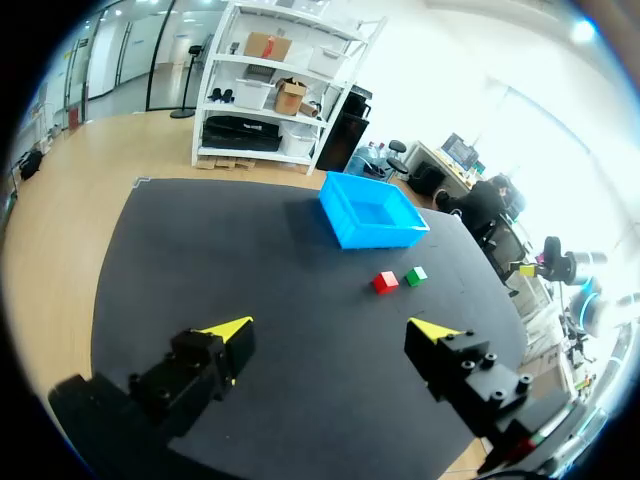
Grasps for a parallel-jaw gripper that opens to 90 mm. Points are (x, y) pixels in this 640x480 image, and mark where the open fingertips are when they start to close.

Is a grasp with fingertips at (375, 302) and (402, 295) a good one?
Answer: No

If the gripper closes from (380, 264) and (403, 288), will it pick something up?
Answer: No

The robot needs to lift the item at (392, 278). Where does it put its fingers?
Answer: [[371, 271], [395, 297]]

